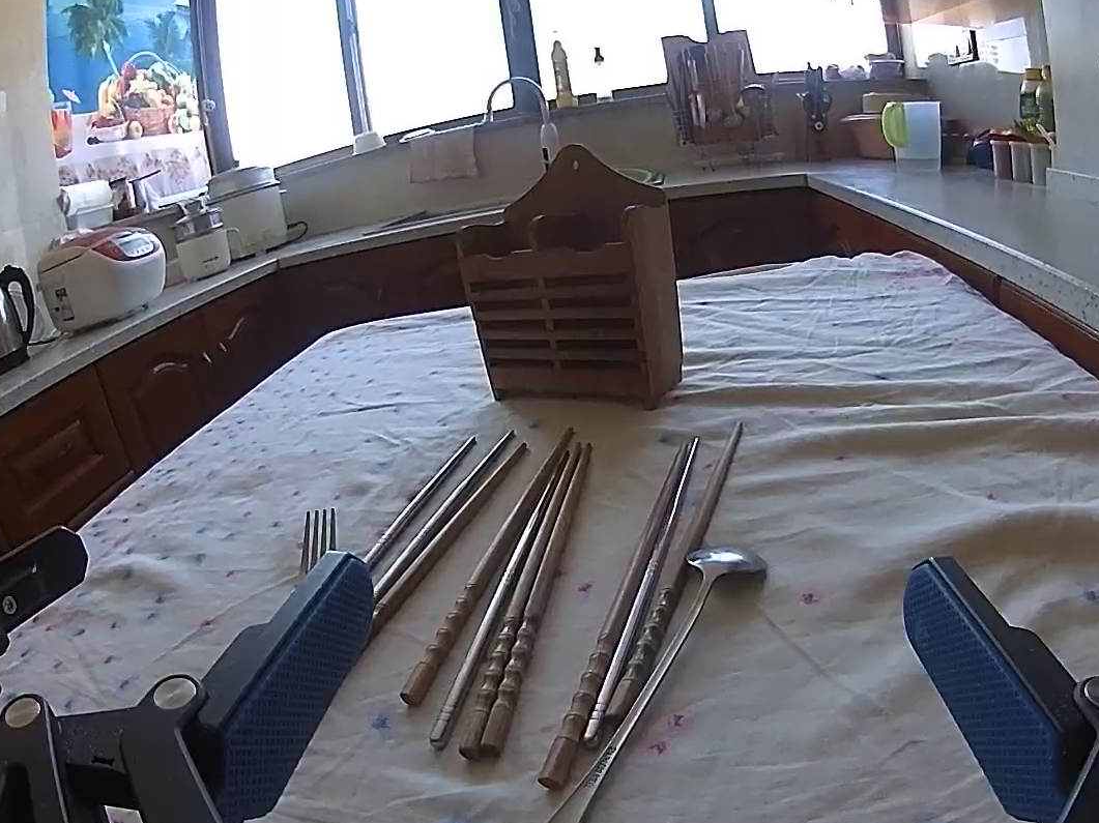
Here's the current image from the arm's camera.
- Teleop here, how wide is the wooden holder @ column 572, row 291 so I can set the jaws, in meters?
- 0.16 meters
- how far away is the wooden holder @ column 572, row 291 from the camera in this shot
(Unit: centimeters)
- 44 centimeters
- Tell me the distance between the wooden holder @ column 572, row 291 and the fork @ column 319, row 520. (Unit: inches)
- 9 inches
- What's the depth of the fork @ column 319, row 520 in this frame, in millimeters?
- 348 millimeters
